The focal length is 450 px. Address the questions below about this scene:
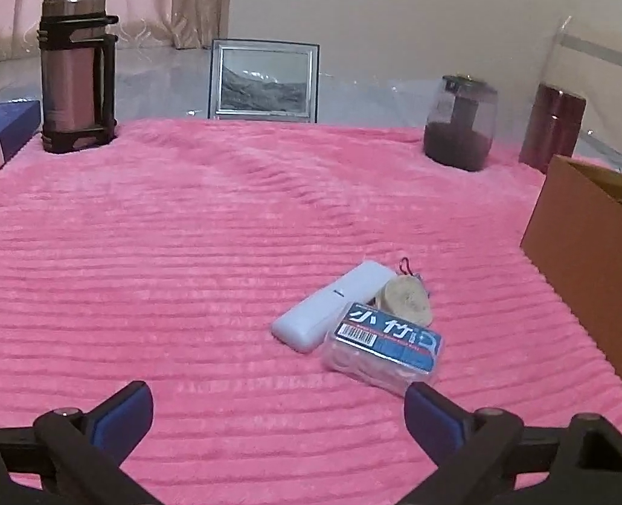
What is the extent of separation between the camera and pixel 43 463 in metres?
0.079

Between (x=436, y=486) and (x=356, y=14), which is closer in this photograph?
(x=436, y=486)

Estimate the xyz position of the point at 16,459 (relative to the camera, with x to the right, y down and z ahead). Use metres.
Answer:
(-0.064, 0.045, 0.075)

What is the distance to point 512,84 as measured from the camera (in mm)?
1570

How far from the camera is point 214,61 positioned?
0.823 meters

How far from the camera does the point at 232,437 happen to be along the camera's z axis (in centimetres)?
26.7

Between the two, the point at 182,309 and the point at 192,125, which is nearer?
the point at 182,309

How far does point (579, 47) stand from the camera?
1.387 meters

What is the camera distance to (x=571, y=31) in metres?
1.411

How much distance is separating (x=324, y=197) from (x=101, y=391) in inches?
14.18

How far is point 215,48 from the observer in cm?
81.9

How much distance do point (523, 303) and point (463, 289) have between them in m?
0.068

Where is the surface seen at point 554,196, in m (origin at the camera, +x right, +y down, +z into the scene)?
(0.276, -0.066, 0.455)

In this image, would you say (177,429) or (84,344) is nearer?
(177,429)

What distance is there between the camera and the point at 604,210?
375mm

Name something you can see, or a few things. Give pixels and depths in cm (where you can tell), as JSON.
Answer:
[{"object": "maroon canister", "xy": [551, 128], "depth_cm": 79.8}, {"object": "round wooden disc", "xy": [406, 298], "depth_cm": 37.4}, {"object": "dark glass jar", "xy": [461, 122]}, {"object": "pink blanket", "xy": [110, 282], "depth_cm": 38.2}, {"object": "white oblong case", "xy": [332, 306], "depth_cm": 37.2}, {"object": "steel thermos", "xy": [74, 70], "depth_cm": 59.9}]

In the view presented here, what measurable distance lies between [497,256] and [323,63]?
1.109 m

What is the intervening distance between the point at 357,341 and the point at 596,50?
1650 mm
